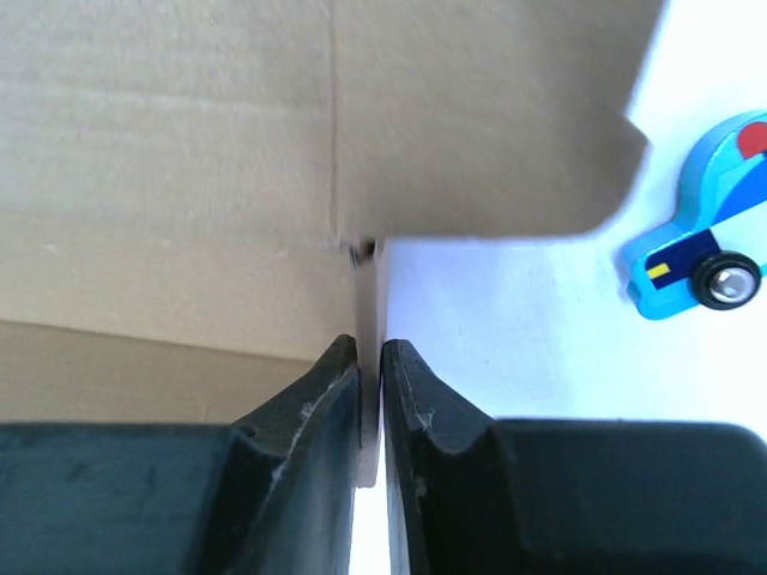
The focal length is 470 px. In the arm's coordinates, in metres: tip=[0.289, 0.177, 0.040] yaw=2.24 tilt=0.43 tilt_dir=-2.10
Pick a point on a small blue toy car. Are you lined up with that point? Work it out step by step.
Small blue toy car: at (694, 256)
Spot straight below the gripper: (372, 342)
Error right in the image ≈ 0.089 m
Error up in the image ≈ 0.033 m
Image right, in the arm's axes = (cos(yaw), sin(yaw)) = (cos(2.24), sin(2.24)) = (-0.620, 0.784)
Image up, in the arm's axes = (-sin(yaw), cos(yaw)) = (-0.784, -0.620)
Move = error right × image right + error up × image up = 0.089 × (-0.620, 0.784) + 0.033 × (-0.784, -0.620) = (-0.081, 0.049) m
New position = tip + move = (0.289, 0.177) + (-0.081, 0.049) = (0.208, 0.226) m
Distance to move = √((-0.081)² + 0.049²) = 0.095 m
Lined up (within 0.02 m)? 0.095 ≥ 0.02, so no
